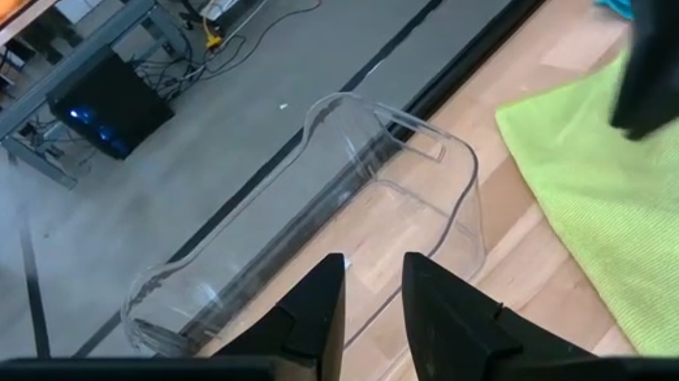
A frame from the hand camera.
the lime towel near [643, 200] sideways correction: right 8 inches
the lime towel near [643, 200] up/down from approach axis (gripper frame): down 2 inches
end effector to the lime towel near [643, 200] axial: 7 inches
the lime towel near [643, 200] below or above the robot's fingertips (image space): above
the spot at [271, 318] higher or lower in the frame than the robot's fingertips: lower
